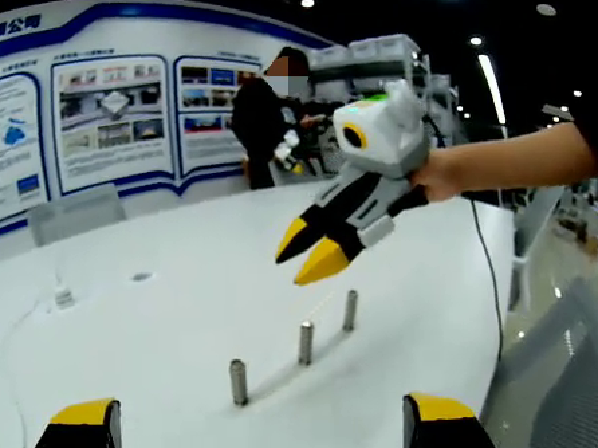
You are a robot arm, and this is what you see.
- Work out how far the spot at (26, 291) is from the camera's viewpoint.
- 0.42 metres
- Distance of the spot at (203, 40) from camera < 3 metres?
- yep
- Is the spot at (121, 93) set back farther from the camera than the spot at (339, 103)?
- nope
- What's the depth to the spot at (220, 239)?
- 0.73 metres
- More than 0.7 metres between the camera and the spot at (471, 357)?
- nope
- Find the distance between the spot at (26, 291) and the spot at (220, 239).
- 0.53 metres
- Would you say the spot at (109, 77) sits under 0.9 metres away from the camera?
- nope
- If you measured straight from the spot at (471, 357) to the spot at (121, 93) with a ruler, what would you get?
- 2.44 metres
